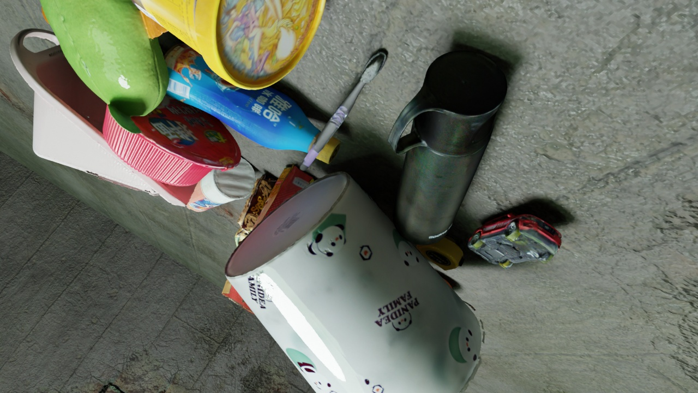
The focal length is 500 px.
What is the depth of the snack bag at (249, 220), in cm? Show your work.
Edges: (293, 164), (230, 300)
True size across the line of sight ≈ 21.4 cm
Size in pixels = √((293 − 230)² + (300 − 164)²) = 150 px
Depth = focal length × true size / size in pixels = 500 × 21.4 / 150 = 71.3 cm
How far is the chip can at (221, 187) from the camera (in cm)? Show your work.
Edges: (186, 205), (256, 175)
True size across the line of sight ≈ 13.5 cm
Size in pixels = √((256 − 186)² + (205 − 175)²) = 76 px
Depth = focal length × true size / size in pixels = 500 × 13.5 / 76 = 88.8 cm
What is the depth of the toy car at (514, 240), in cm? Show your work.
Edges: (468, 247), (558, 231)
True size across the line of sight ≈ 9.7 cm
Size in pixels = √((558 − 468)² + (247 − 231)²) = 91 px
Depth = focal length × true size / size in pixels = 500 × 9.7 / 91 = 53.3 cm
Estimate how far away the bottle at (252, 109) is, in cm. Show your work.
Edges: (166, 64), (338, 150)
True size across the line of sight ≈ 21.9 cm
Size in pixels = √((338 − 166)² + (150 − 64)²) = 192 px
Depth = focal length × true size / size in pixels = 500 × 21.9 / 192 = 57.0 cm
